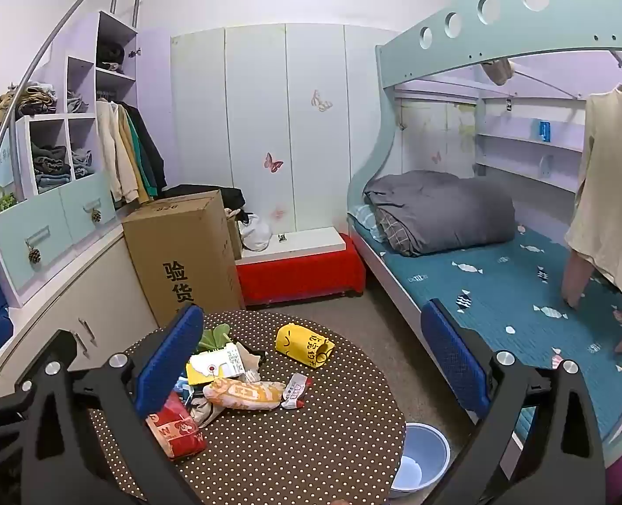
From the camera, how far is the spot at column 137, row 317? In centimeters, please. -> Around 107.3 centimeters.
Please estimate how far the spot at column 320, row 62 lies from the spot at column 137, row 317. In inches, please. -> Estimated: 71.3 inches.
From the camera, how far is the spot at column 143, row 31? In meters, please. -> It's about 1.034 meters away.
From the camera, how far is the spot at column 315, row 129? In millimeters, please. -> 1624 millimeters.
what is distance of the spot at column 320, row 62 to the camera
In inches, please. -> Close to 56.3 inches.
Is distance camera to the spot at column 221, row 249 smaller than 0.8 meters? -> no
